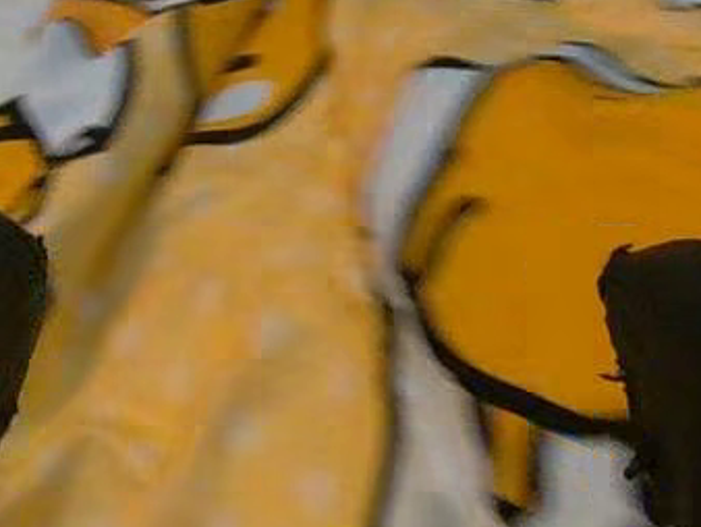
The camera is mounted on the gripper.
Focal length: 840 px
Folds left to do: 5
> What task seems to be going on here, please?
Handling or folding printed fabric
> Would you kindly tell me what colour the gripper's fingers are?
The gripper's fingers are very dark, close to black.
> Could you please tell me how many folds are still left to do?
5 folds
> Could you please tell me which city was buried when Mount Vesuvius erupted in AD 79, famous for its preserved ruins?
The city was Pompeii.
> Tell me if the spot at pixel (183,137) is beyond 6 inches from the camera. (yes/no)
Yes.
> What's the distance from my viewpoint to the blanket at (283,380) in inches?
9.6 inches.
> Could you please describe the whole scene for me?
This is a close, rather blurry view of soft fabric with a cartoon-like print in orange, yellow and white with bold black outlines. A paler yellow area with light spots runs down the left and middle. Dark gripper fingers reach in from the left and right edges.
> From the camera's point of view, is the spot at pixel (177,19) more than 16 inches away? (yes/no)
No.
